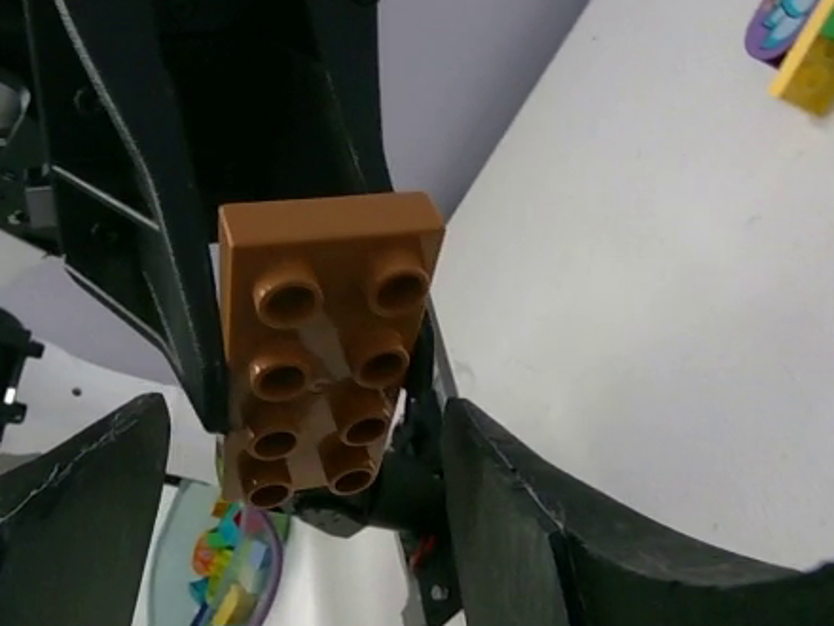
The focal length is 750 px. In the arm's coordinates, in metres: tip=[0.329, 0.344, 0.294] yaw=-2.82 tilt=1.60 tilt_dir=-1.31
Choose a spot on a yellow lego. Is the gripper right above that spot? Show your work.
Yellow lego: pixel (817, 69)
Going straight down, the gripper lands at: (302, 408)
Gap right in the image ≈ 0.055 m
Gap up in the image ≈ 0.245 m
Image right, in the arm's axes = (cos(yaw), sin(yaw)) = (cos(-2.82), sin(-2.82)) = (-0.949, -0.316)
Image up, in the arm's axes = (-sin(yaw), cos(yaw)) = (0.316, -0.949)
Move = gap right × image right + gap up × image up = 0.055 × (-0.949, -0.316) + 0.245 × (0.316, -0.949) = (0.025, -0.250) m
Target = tip + move = (0.329, 0.344) + (0.025, -0.250) = (0.354, 0.094) m
Length of the move = √(0.025² + (-0.250)²) = 0.251 m
Lined up (within 0.02 m)? 0.251 ≥ 0.02, so no
